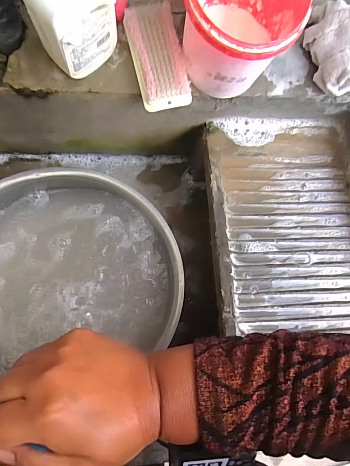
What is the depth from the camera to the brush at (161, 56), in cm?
43.1
